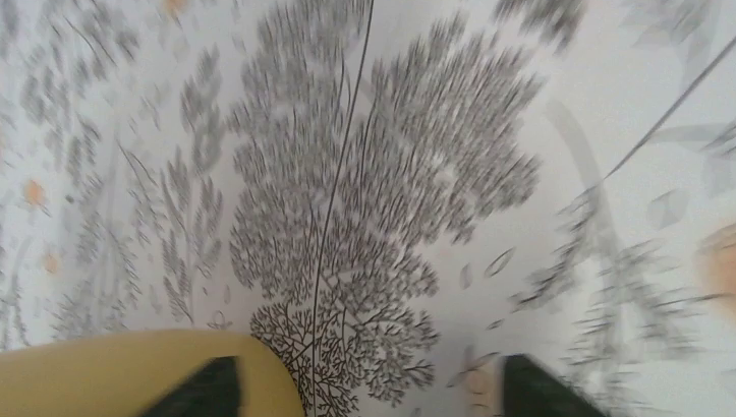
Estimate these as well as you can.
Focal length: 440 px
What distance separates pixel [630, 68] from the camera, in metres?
About 0.102 m
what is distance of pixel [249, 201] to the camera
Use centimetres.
About 15.8 cm
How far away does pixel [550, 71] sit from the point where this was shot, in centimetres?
About 11.0 cm
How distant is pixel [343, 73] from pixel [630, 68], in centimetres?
About 7.8 cm
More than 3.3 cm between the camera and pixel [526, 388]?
Yes
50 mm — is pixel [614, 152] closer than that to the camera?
No
